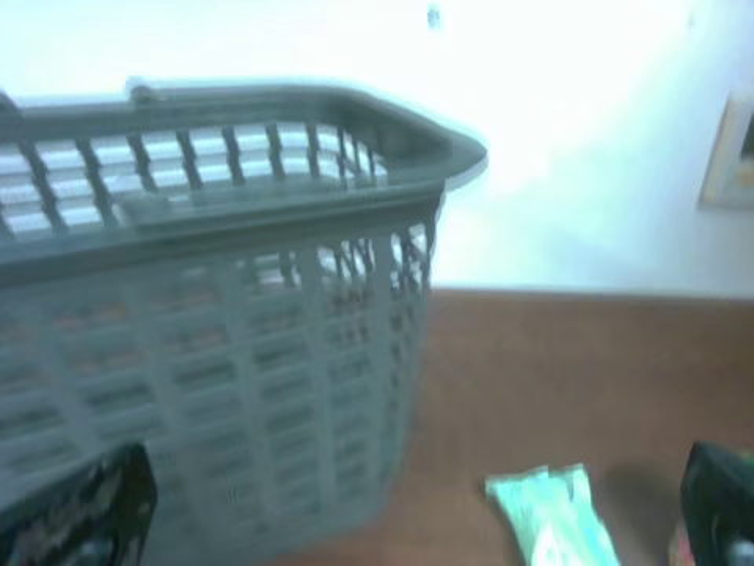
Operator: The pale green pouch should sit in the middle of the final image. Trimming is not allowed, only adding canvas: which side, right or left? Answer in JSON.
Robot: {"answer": "right"}
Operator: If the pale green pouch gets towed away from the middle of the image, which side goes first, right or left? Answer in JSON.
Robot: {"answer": "right"}
